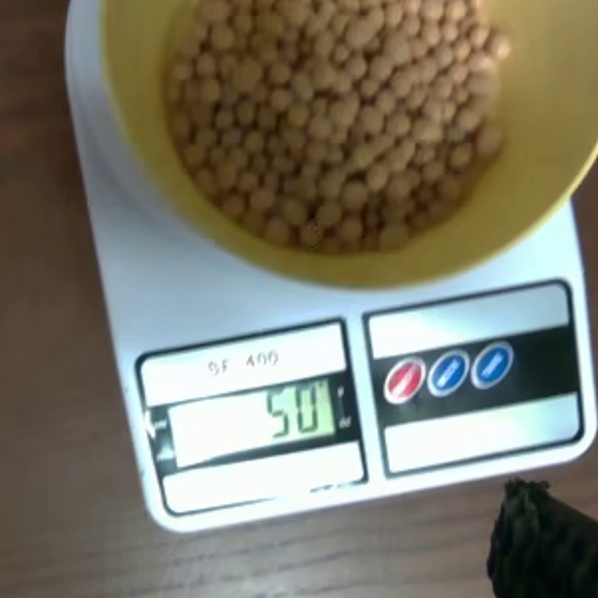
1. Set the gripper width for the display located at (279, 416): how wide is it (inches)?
approximately 0.7 in
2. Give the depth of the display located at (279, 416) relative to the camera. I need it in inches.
approximately 8.2 in
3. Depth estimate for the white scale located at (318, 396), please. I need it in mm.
approximately 207 mm
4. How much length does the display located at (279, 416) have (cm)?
approximately 5.2 cm
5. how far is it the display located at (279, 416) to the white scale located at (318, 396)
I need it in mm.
approximately 14 mm
